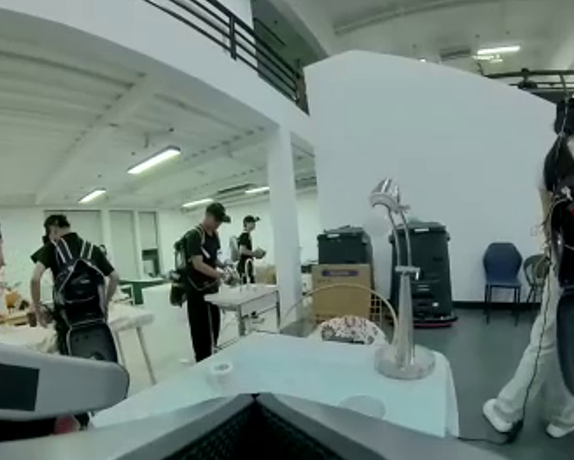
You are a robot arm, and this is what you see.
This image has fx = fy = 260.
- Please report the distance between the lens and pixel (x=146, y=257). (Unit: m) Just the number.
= 5.29
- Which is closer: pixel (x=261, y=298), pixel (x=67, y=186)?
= pixel (x=261, y=298)
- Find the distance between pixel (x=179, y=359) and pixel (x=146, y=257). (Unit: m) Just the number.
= 3.47
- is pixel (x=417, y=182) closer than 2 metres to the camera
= No
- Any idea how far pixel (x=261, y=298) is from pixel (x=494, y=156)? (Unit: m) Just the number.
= 2.97
